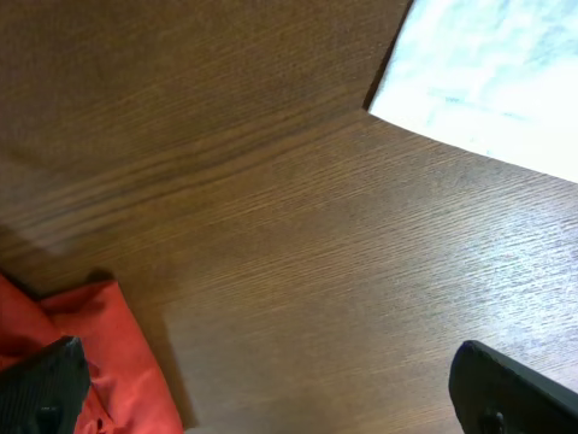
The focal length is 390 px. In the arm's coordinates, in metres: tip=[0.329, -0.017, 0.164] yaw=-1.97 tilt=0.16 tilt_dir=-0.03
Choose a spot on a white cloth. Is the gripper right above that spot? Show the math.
White cloth: at (519, 80)
Where the gripper would land: (284, 195)
Offset right in the image ~ 0.138 m
Offset up in the image ~ 0.074 m
Image right, in the arm's axes = (cos(yaw), sin(yaw)) = (cos(-1.97), sin(-1.97)) = (-0.389, -0.921)
Image up, in the arm's axes = (-sin(yaw), cos(yaw)) = (0.921, -0.389)
Move = offset right * image right + offset up * image up = 0.138 * (-0.389, -0.921) + 0.074 * (0.921, -0.389) = (0.014, -0.156) m
Goal = tip + move = (0.329, -0.017) + (0.014, -0.156) = (0.343, -0.173) m
Length of the move = sqrt(0.014**2 + (-0.156)**2) = 0.157 m
Lined up (within 0.02 m)? 0.157 >= 0.02, so no
